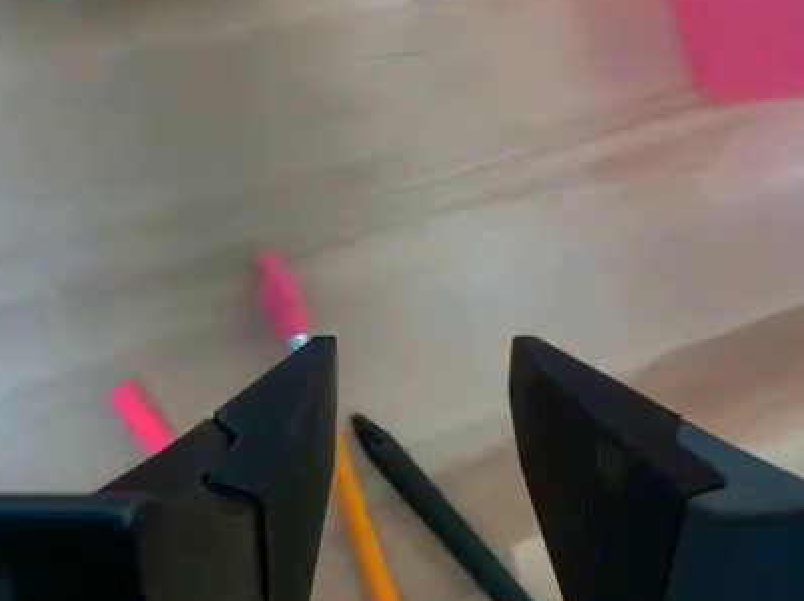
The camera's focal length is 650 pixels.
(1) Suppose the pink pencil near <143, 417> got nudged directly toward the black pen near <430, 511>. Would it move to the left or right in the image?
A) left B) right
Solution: B)
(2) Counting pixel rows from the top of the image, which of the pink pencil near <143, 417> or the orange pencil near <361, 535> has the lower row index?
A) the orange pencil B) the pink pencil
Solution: B)
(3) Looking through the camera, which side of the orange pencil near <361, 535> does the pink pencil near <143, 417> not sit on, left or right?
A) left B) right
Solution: B)
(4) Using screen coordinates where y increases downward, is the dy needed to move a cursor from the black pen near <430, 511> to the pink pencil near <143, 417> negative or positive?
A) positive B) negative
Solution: B)
